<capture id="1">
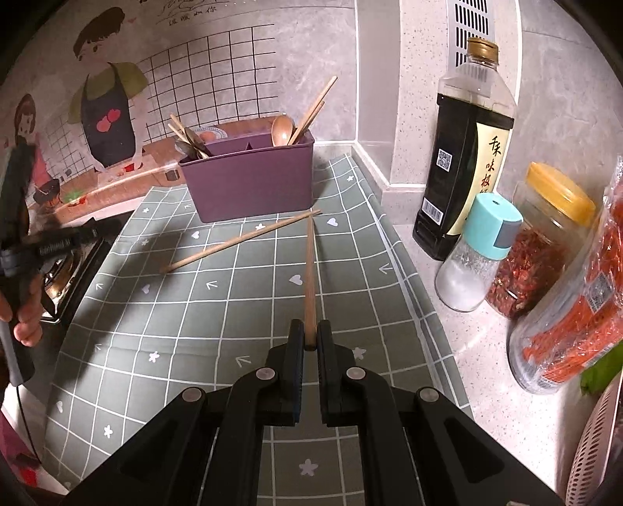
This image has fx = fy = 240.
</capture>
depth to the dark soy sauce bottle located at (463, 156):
18 cm.
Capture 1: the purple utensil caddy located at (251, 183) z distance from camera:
31 cm.
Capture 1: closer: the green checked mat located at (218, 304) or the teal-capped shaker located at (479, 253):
The teal-capped shaker.
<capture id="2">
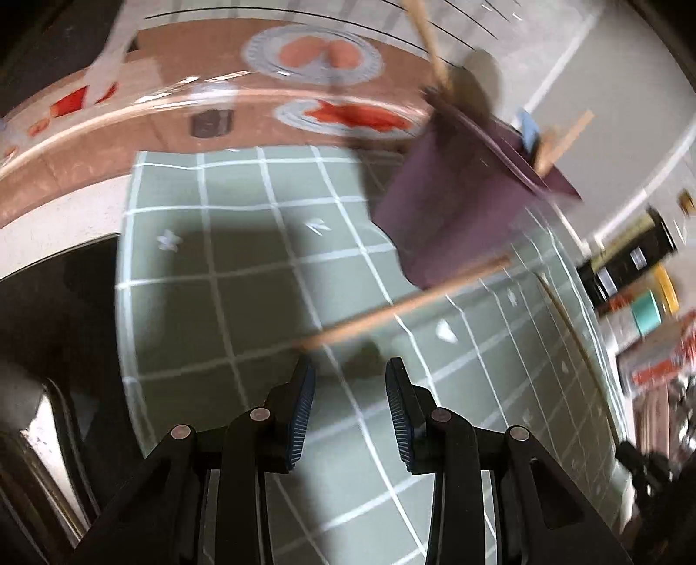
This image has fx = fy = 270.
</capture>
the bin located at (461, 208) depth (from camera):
13 cm.
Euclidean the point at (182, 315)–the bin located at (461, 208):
15 cm.
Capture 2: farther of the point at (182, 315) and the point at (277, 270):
The point at (277, 270).
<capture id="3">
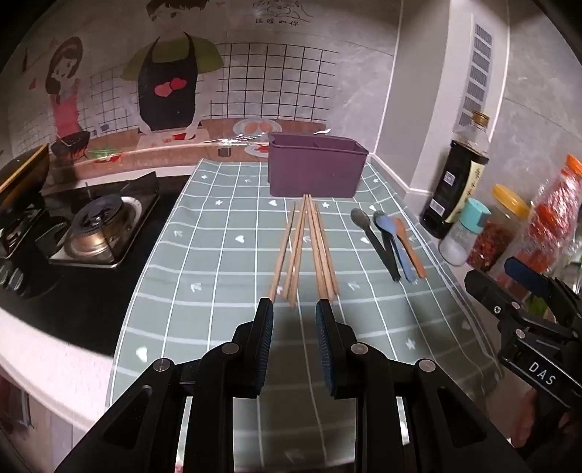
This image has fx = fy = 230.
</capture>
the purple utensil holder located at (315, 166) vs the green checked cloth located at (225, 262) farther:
The purple utensil holder.
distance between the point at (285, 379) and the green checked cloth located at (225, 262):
17 cm.
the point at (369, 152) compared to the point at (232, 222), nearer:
The point at (232, 222).
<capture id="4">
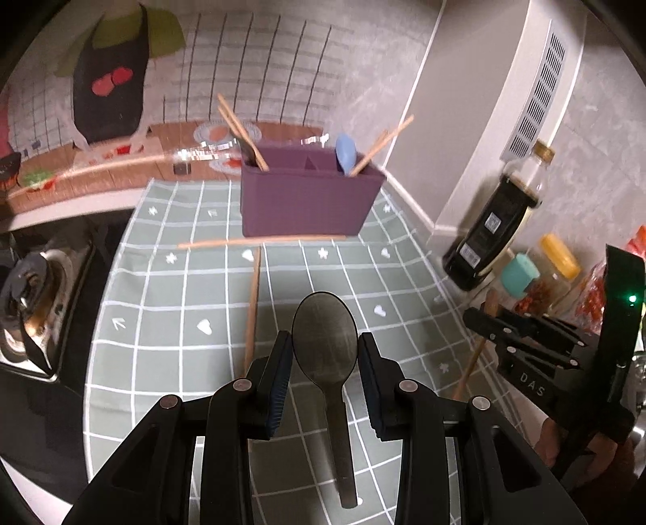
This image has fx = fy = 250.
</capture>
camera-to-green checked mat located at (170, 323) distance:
21 cm.
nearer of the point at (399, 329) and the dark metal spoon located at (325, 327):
The dark metal spoon located at (325, 327).
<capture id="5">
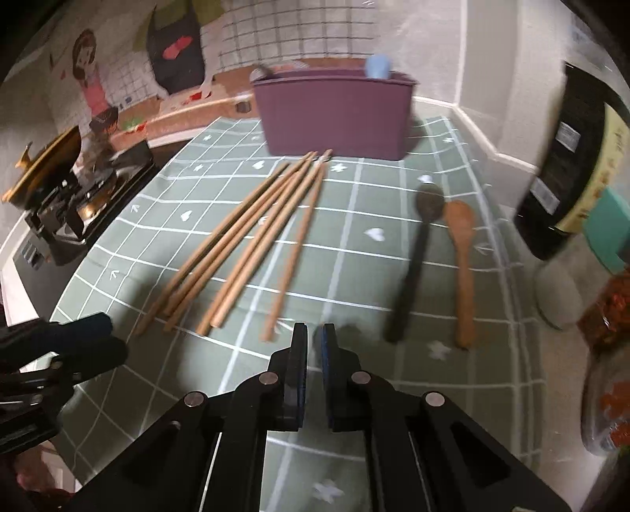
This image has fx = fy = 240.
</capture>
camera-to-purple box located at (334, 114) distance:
23 cm.
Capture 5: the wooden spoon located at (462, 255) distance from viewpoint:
17 cm.
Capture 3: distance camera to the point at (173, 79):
39 cm.
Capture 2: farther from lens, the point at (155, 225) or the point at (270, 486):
The point at (155, 225).
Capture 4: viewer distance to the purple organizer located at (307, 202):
30 cm.
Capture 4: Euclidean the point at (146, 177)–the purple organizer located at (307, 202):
31 cm.
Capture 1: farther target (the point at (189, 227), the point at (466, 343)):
The point at (189, 227).
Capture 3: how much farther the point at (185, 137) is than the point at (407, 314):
24 cm.
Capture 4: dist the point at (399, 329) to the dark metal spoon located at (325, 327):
18 cm.
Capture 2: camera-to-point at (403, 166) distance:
15 cm.
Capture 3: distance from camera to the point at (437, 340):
22 cm.
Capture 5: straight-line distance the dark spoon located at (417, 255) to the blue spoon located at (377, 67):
25 cm.
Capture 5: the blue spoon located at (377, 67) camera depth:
22 cm.
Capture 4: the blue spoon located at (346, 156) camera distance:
33 cm.
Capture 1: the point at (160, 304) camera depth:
24 cm.
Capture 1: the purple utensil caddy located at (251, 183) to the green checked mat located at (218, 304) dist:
17 cm.
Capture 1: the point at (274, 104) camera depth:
37 cm.
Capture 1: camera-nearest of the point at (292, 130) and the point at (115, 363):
The point at (115, 363).
